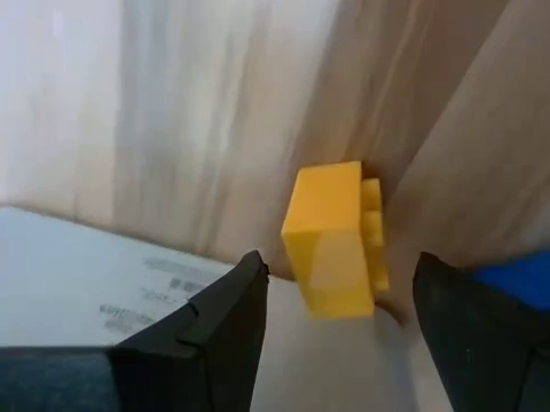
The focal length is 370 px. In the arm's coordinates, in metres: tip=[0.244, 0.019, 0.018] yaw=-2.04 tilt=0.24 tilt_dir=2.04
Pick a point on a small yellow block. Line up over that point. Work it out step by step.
Small yellow block: at (334, 238)
Going straight down, the gripper lands at: (339, 274)
Gap right in the image ≈ -0.001 m
Gap up in the image ≈ 0.019 m
Image right, in the arm's axes = (cos(yaw), sin(yaw)) = (cos(-2.04), sin(-2.04)) = (-0.452, -0.892)
Image up, in the arm's axes = (-sin(yaw), cos(yaw)) = (0.892, -0.452)
Move = gap right * image right + gap up * image up = -0.001 * (-0.452, -0.892) + 0.019 * (0.892, -0.452) = (0.017, -0.008) m
Target = tip + move = (0.244, 0.019) + (0.017, -0.008) = (0.261, 0.011) m
Length of the move = sqrt(0.017^2 + (-0.008)^2) = 0.019 m
Lined up before moving (within 0.02 m)? 0.019 < 0.02, so yes
